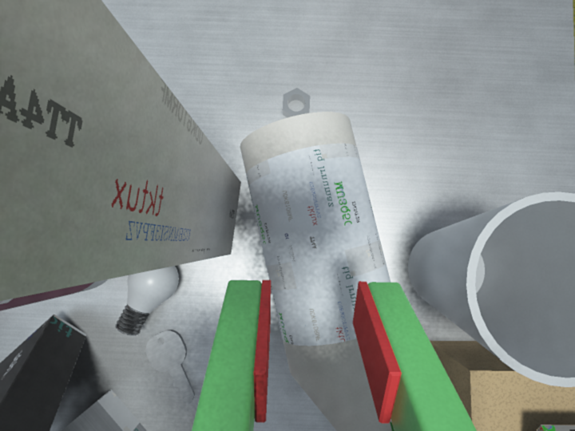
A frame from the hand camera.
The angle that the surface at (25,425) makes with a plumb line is 0 degrees.
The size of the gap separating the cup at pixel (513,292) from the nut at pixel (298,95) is 3.9 inches.
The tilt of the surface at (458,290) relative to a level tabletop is 83 degrees.
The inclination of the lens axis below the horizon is 85 degrees.
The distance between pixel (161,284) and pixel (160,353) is 1.8 inches.
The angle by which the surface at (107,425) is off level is 90 degrees.
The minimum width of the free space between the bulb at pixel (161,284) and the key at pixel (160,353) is 0.4 inches.
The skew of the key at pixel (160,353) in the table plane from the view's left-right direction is 64 degrees.
